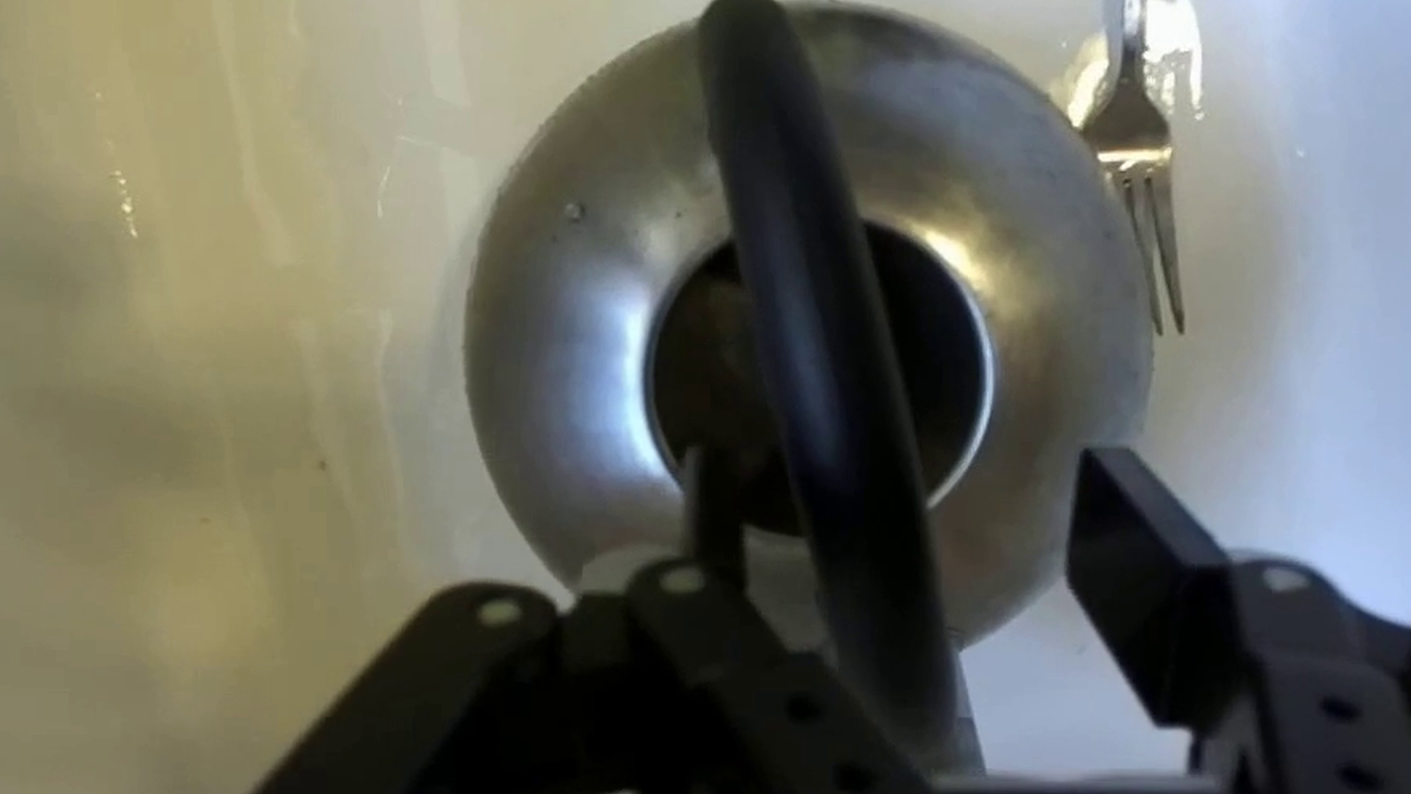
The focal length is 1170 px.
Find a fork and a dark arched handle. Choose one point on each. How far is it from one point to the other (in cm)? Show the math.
Fork: pixel (1122, 127), depth ≈ 36.1 cm
Dark arched handle: pixel (802, 247), depth ≈ 16.3 cm
Offset across the image ≈ 13.3 cm
Depth offset = 36.1 − 16.3 = 19.8 cm
Total distance = √(offset across the image² + depth offset²) = √(13.3² + 19.8²) = 23.9 cm
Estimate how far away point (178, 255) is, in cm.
38.4
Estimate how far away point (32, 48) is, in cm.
36.9
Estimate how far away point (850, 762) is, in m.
0.089
